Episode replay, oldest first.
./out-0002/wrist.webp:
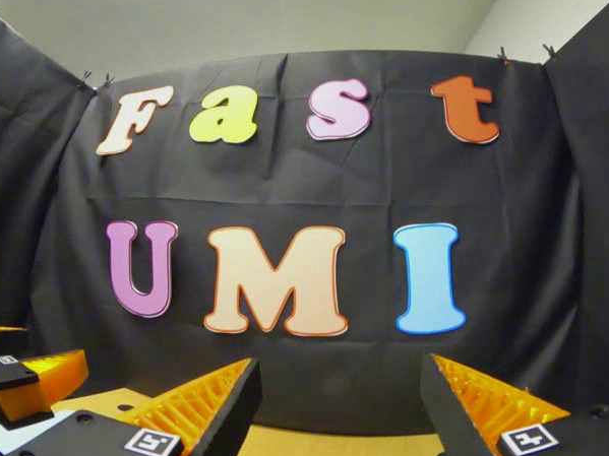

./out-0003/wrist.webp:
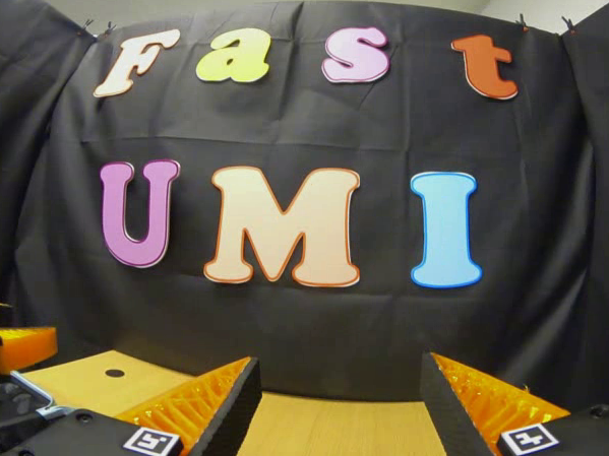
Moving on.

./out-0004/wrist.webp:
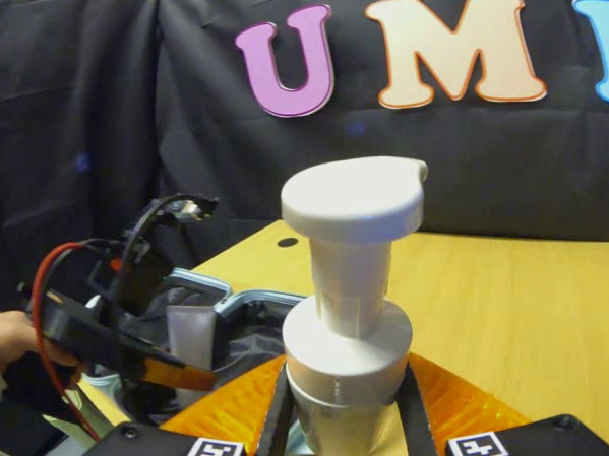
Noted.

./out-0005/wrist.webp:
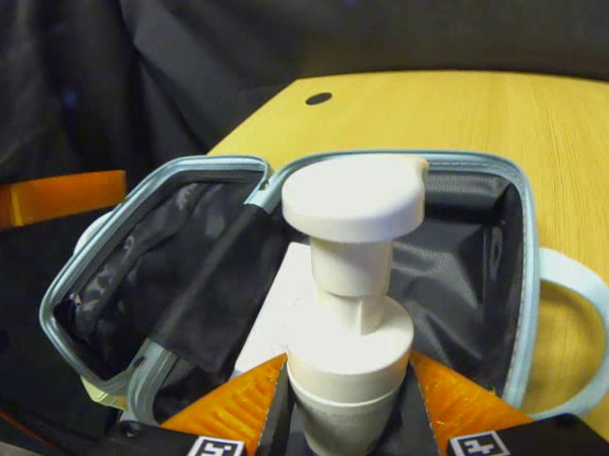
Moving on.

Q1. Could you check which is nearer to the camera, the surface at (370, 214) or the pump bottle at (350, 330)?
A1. The surface at (370, 214) is closer.

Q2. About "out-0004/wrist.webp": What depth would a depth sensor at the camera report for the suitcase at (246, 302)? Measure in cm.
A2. About 50.8 centimetres from the camera.

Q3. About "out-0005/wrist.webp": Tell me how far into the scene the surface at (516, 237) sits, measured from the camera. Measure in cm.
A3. It's roughly 19.5 centimetres from the lens.

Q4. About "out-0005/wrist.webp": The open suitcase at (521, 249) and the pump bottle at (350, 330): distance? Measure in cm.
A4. Approximately 15.1 centimetres.

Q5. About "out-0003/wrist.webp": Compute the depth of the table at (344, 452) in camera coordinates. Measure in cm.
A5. It's roughly 48.5 centimetres from the lens.

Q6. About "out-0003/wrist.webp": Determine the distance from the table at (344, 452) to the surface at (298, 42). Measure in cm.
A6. Roughly 121.0 centimetres.

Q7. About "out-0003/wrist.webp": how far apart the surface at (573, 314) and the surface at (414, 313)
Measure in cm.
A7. That's roughly 48.3 centimetres.

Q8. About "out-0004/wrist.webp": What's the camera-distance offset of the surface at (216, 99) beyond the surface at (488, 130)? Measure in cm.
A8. 28.8 centimetres, approximately.

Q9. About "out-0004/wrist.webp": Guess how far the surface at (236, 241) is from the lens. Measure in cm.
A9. Roughly 107.1 centimetres.

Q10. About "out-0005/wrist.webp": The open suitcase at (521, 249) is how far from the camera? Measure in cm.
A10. Roughly 17.6 centimetres from the viewpoint.

